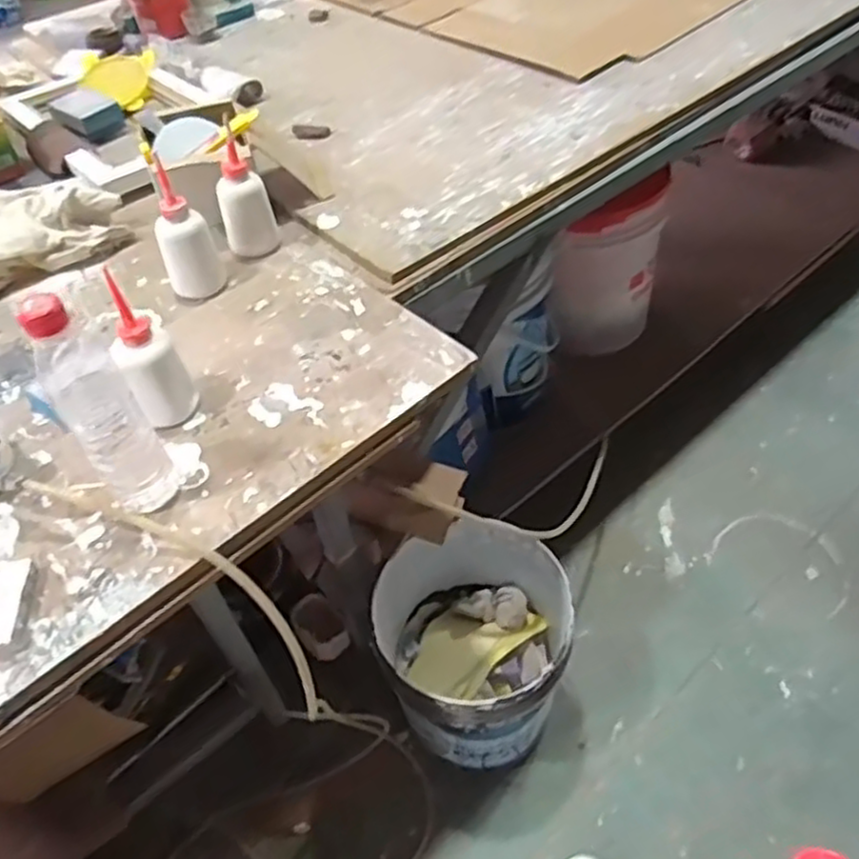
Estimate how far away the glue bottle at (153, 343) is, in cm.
67.4
